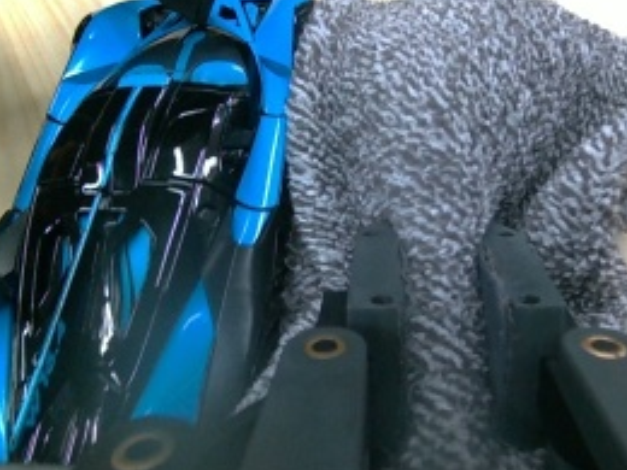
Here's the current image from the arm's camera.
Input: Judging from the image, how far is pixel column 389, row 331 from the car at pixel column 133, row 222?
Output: 6.1cm.
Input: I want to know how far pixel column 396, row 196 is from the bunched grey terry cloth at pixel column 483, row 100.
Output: 2.3cm.
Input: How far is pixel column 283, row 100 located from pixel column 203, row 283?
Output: 4.9cm.
